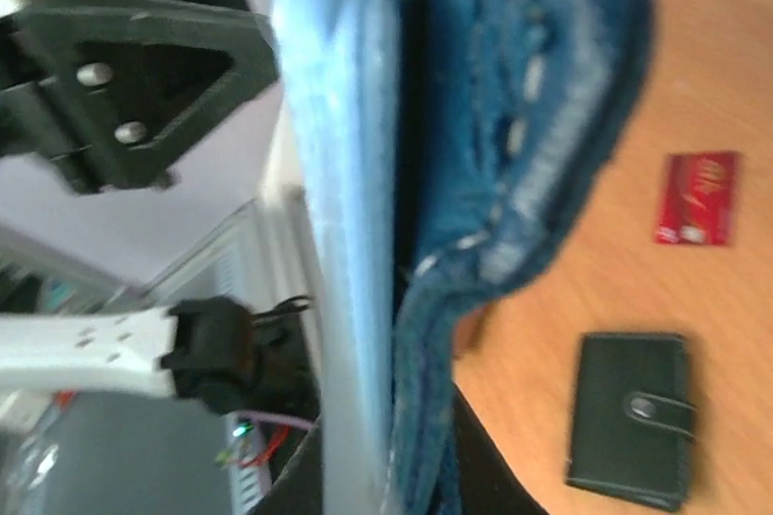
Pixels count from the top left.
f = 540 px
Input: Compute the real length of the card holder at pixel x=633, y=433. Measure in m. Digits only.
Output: 0.107
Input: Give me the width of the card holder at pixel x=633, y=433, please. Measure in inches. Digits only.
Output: 2.9
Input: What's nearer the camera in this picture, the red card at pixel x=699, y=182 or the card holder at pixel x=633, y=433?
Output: card holder
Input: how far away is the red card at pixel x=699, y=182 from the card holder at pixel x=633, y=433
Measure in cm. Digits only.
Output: 20.5
